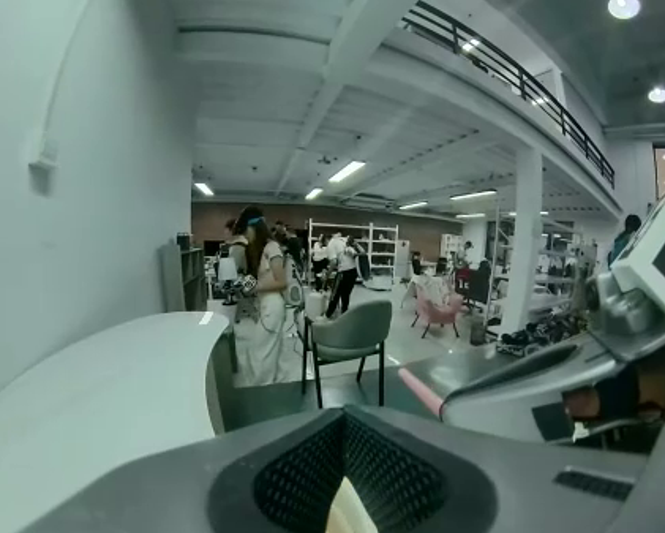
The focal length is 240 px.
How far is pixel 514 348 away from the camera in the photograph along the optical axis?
2062 millimetres

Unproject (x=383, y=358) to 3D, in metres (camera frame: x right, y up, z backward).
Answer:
(0.325, -0.587, -1.437)

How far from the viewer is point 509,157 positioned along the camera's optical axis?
3179 mm

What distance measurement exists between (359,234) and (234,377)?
3829 mm

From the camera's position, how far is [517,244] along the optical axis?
2.50 m

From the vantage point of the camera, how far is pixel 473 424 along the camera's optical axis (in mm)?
107

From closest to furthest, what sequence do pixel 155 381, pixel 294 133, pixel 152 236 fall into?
pixel 155 381 < pixel 152 236 < pixel 294 133

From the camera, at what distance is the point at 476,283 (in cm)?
409.0

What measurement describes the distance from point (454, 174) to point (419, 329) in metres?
3.16

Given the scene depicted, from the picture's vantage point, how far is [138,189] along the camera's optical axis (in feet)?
3.61

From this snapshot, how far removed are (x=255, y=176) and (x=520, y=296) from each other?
198.76 inches

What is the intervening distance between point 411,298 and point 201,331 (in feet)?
12.72

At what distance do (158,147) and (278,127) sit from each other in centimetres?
193.2

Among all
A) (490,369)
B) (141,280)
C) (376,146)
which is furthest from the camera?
(376,146)

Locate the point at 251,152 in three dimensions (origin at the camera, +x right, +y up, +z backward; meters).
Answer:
(-1.343, 1.922, -3.758)

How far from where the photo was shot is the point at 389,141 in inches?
130.02

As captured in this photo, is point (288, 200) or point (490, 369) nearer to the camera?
point (490, 369)

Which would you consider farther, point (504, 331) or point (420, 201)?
point (420, 201)

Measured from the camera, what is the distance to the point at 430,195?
16.106 feet

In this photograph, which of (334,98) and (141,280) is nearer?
(141,280)

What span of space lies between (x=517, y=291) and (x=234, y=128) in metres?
4.15

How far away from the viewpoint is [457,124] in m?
2.59

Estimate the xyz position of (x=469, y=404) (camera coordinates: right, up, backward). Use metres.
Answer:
(0.079, -0.077, -0.111)
